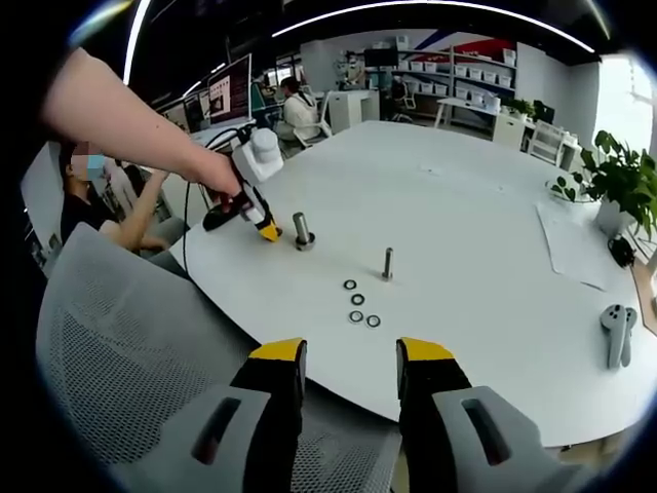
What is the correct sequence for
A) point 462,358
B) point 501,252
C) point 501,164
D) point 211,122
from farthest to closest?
1. point 211,122
2. point 501,164
3. point 501,252
4. point 462,358

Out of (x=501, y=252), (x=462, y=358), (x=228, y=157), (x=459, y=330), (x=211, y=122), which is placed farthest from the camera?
(x=211, y=122)

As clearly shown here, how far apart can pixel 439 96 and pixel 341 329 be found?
5.448 m

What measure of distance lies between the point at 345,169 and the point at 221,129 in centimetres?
50.5

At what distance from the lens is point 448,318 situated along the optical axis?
258mm

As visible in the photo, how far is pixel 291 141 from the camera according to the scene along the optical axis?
2.254m

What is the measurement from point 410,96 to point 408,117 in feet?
1.821

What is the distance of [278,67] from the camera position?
10.875ft

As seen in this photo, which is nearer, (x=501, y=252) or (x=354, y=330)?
(x=354, y=330)

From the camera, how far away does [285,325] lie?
0.282m

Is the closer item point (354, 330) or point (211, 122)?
point (354, 330)

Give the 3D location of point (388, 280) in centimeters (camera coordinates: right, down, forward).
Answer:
(7.2, 5.4, 31.9)

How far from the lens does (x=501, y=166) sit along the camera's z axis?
59.1cm

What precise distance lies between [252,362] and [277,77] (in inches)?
200.41

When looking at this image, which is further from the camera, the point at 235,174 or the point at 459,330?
the point at 235,174

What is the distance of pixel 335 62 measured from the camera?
3592mm

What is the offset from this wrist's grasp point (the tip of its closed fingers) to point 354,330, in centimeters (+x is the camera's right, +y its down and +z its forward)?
(0.7, 5.6, 14.1)

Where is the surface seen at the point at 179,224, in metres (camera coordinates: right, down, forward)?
(-0.809, -0.103, 0.856)

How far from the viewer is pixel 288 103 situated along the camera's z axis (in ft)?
6.284

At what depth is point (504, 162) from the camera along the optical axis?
0.619 meters

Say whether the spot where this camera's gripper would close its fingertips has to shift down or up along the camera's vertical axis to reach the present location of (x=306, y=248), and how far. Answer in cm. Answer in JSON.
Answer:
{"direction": "up", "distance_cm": 5.0}

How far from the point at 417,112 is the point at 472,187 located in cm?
488.0

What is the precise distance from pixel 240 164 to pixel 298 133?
2166 mm

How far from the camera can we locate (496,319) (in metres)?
0.240

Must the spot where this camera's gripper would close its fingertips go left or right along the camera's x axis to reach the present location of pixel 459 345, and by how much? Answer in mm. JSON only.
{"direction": "right", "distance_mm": 142}

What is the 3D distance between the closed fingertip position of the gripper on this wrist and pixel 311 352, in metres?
0.155

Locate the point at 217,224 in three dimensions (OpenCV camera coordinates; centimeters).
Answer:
(-31.1, -5.2, 47.9)
